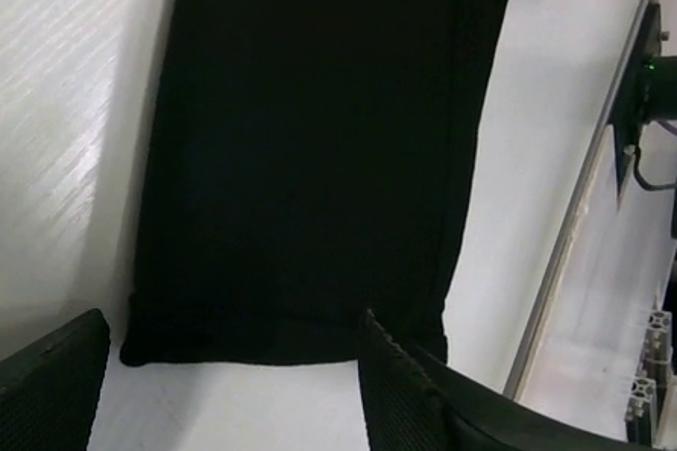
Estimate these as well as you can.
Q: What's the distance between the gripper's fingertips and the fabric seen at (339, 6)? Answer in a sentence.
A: The fabric seen at (339, 6) is located 11.5cm from the end effector's fingertips.
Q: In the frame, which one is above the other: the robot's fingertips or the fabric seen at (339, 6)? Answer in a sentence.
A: The fabric seen at (339, 6) appears above the robot's fingertips in the frame.
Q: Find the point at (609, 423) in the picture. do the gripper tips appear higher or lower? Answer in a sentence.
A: In the picture, the gripper tips appear higher than the point at (609, 423).
